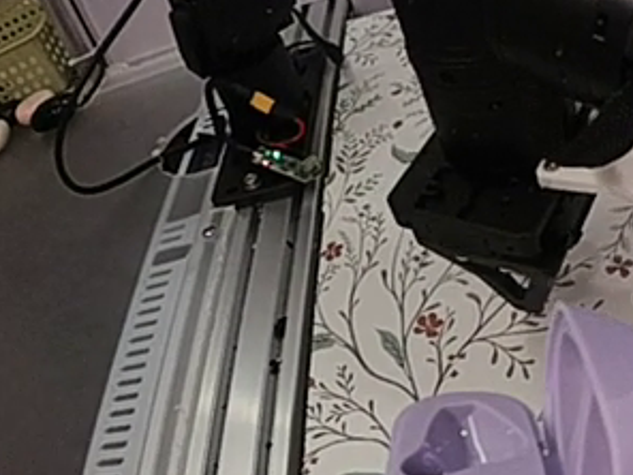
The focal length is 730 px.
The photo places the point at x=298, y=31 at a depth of 69 cm.
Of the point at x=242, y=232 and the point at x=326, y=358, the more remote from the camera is the point at x=242, y=232.
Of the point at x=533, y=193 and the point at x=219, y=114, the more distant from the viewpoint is the point at x=219, y=114.
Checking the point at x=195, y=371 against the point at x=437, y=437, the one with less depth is the point at x=437, y=437.
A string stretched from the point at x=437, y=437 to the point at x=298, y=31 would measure 64 cm.
